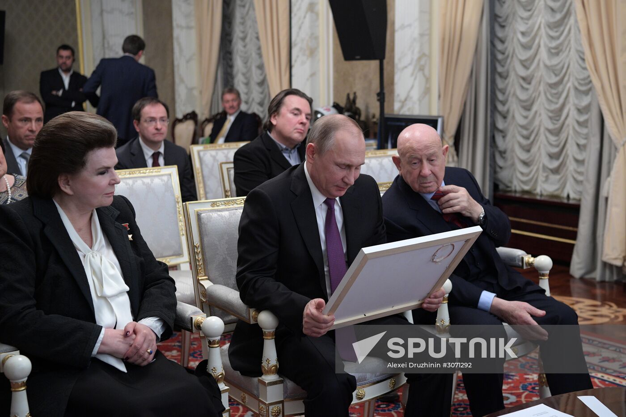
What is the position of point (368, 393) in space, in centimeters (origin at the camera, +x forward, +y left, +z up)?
(217, -18, -60)

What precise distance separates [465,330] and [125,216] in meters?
1.28

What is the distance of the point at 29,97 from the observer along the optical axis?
374 centimetres

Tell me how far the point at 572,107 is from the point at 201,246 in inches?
151

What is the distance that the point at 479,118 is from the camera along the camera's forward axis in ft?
19.3

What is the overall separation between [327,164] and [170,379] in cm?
83

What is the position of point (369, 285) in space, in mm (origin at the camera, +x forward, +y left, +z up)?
(1907, -161, -219)

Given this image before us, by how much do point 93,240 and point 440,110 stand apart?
14.7 feet

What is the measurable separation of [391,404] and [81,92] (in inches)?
238

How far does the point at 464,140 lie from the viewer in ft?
19.7

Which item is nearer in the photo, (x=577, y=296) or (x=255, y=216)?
(x=255, y=216)

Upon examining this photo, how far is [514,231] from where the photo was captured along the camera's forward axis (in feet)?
18.9

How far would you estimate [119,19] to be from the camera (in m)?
9.87

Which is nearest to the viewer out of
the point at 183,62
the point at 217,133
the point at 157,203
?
the point at 157,203

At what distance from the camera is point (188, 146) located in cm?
883

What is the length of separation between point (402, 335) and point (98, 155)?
3.81 ft

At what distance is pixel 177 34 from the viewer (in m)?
9.43

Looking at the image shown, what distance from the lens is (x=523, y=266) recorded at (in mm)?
2805

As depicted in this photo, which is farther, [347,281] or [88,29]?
[88,29]

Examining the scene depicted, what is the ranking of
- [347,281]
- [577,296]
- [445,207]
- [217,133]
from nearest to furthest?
[347,281] → [445,207] → [577,296] → [217,133]

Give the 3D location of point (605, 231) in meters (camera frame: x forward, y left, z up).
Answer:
(4.77, -2.09, -0.17)

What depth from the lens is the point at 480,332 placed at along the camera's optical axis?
8.09 feet

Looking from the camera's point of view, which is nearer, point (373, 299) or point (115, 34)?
point (373, 299)
